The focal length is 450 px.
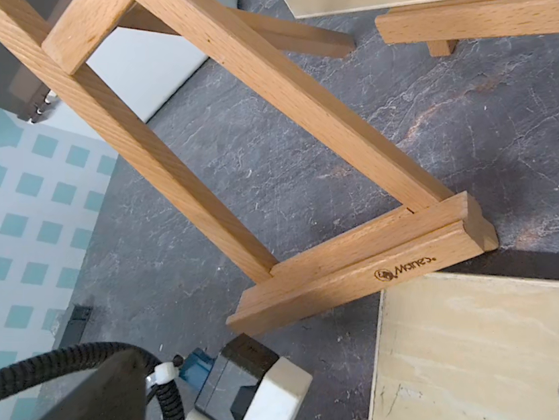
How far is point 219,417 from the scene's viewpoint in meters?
0.249

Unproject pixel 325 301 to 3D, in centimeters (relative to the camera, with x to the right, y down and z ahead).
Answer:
(3.1, 5.1, 29.5)

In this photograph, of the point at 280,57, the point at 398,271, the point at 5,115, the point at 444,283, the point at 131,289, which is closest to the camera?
the point at 280,57

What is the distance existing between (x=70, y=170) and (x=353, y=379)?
65.7cm

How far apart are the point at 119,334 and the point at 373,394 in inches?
16.68

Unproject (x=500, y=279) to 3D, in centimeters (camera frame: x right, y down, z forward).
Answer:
(12.9, 3.8, 25.2)

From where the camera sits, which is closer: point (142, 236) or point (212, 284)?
point (212, 284)

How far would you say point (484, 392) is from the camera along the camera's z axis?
0.247 m

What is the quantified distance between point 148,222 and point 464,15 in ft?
1.740

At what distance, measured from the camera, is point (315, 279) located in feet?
0.973

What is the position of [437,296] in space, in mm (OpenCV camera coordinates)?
(101, 50, 283)

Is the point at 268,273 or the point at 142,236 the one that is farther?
the point at 142,236

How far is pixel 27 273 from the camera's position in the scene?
797 mm

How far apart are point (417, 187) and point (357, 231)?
0.054 m

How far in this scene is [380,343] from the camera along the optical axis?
31.3 centimetres

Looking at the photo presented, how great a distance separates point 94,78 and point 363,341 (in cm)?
23.5

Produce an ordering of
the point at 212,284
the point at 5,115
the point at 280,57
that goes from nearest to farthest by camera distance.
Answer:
the point at 280,57, the point at 212,284, the point at 5,115

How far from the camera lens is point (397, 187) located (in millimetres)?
244

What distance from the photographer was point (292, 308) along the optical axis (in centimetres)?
31.2

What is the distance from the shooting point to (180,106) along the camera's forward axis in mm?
712

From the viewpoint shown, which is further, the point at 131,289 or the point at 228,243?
the point at 131,289

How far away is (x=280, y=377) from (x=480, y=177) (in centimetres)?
16.8

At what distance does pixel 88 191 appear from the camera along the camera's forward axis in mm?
842
